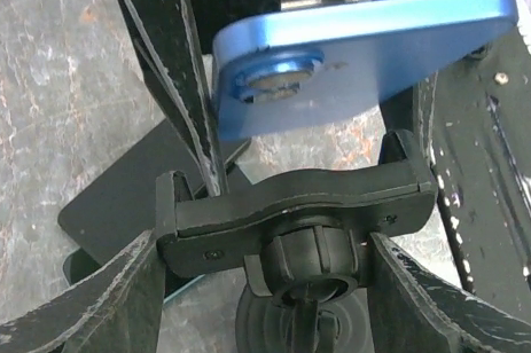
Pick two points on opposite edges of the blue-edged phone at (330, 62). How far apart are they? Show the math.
Real span ≈ 6.9 cm
Opposite edges: (213, 84), (506, 31)
Span in the image = √((506 − 213)² + (84 − 31)²) = 298 px
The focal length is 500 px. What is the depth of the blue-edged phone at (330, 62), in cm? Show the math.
Distance from the camera = focal length × real span ÷ span in the image = 500 × 6.9 ÷ 298 = 11.6 cm
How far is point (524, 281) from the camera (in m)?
0.342
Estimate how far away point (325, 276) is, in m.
0.124
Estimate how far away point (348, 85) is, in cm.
12.9
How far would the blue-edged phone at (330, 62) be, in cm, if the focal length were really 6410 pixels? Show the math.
Distance from the camera = focal length × real span ÷ span in the image = 6410 × 6.9 ÷ 298 = 148.4 cm
